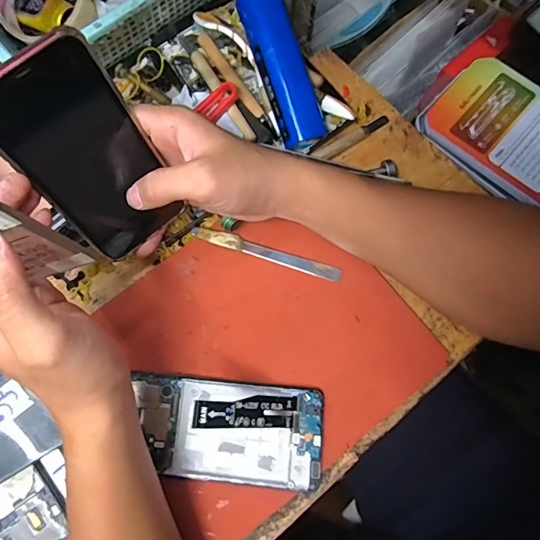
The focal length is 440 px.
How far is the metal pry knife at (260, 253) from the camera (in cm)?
36.5
